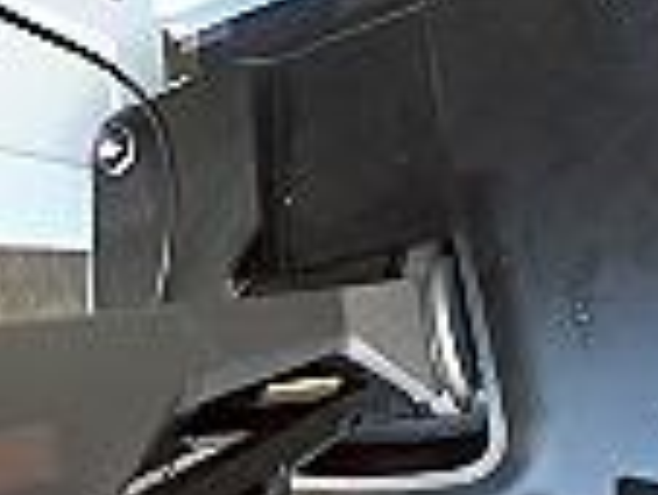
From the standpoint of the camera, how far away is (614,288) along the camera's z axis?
0.354m

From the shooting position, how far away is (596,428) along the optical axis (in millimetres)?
346

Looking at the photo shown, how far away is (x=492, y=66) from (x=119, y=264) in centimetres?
43.8

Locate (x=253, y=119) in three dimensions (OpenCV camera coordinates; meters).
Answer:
(-0.077, -0.132, 0.533)

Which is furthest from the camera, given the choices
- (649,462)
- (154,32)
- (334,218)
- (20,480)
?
(154,32)

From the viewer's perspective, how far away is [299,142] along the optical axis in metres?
0.542

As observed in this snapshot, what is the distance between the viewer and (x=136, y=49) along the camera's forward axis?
2.603 ft

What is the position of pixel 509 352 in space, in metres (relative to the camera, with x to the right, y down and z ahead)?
(0.139, 0.081, 0.380)

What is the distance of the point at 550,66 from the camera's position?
39.9 centimetres

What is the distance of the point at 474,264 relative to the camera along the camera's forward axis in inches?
14.56

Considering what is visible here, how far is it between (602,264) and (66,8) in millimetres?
720

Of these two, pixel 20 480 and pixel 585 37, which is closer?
pixel 20 480

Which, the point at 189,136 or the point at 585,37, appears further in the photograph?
the point at 189,136

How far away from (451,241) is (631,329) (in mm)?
142

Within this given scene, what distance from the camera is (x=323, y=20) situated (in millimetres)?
805

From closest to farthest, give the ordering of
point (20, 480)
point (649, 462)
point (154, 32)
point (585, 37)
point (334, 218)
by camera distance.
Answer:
point (20, 480) < point (649, 462) < point (585, 37) < point (334, 218) < point (154, 32)

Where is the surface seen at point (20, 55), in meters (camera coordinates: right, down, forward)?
(-0.365, -0.228, 0.636)

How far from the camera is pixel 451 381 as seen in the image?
328 millimetres

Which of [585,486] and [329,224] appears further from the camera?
[329,224]

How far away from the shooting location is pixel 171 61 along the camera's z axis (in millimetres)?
922

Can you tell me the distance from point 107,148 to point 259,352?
48.2 centimetres

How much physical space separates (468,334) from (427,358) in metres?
0.064

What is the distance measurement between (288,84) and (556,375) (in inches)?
15.92
